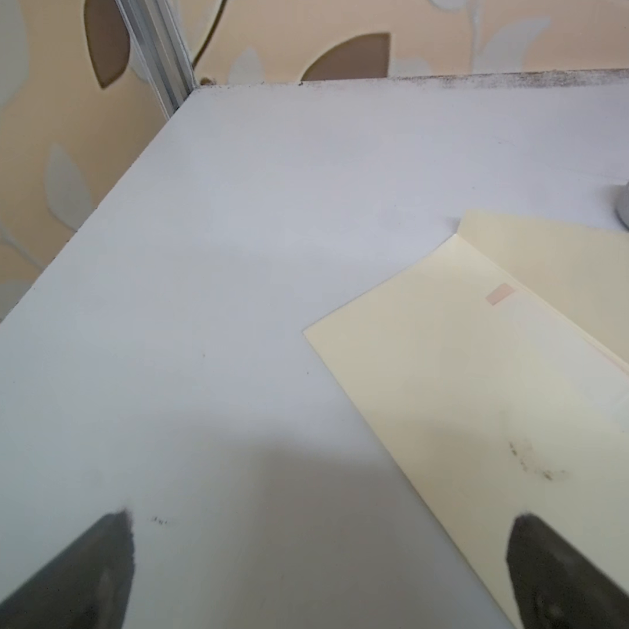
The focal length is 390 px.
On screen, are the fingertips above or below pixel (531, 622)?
above
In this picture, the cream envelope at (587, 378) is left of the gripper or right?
right
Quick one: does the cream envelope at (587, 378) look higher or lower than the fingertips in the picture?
higher
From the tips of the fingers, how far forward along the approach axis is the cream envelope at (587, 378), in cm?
8.2
